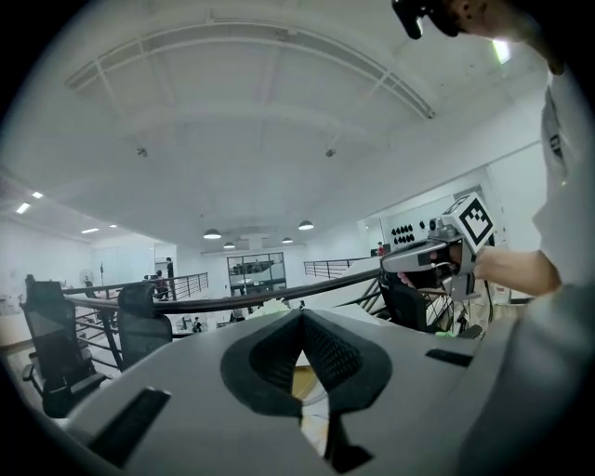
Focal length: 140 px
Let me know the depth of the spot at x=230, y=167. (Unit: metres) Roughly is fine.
Around 3.0 metres.
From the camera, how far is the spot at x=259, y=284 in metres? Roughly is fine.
The spot at x=259, y=284 sits about 7.5 metres away.
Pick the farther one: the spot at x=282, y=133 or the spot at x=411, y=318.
The spot at x=282, y=133, I'd say.
